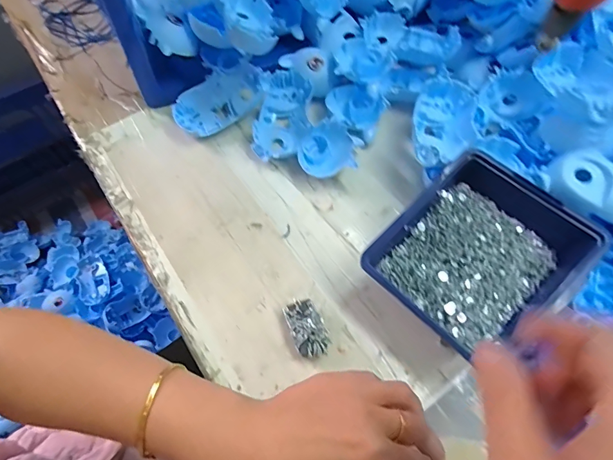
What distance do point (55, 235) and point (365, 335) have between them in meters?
1.12

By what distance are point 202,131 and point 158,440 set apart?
363mm

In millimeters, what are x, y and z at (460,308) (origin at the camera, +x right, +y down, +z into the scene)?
(137, 70, 369)

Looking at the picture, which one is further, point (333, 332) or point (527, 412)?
point (333, 332)

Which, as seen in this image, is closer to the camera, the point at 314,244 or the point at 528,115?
the point at 314,244

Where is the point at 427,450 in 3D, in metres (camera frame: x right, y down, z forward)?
(0.076, 0.141, 0.260)

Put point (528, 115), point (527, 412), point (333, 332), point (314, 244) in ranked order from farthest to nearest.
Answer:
point (528, 115) > point (314, 244) > point (333, 332) > point (527, 412)

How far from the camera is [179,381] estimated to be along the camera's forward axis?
0.840 feet

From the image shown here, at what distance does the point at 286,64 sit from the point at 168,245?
27.3cm

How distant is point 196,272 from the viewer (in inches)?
15.99

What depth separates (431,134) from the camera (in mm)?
477

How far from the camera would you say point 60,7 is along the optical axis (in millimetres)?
598

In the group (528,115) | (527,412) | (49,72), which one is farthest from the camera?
(49,72)

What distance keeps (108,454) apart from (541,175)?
50.6 cm

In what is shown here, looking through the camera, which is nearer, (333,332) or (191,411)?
(191,411)

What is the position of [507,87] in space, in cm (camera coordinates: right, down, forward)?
(23.4, -16.9, 49.0)

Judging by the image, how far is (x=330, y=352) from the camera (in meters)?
0.37

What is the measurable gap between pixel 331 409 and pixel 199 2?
1.443ft

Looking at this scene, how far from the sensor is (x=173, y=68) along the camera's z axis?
1.588 ft

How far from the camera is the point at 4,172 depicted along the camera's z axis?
3.473 ft

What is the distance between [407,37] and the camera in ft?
1.78

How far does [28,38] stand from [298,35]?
0.41 m

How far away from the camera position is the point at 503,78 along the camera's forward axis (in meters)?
0.49
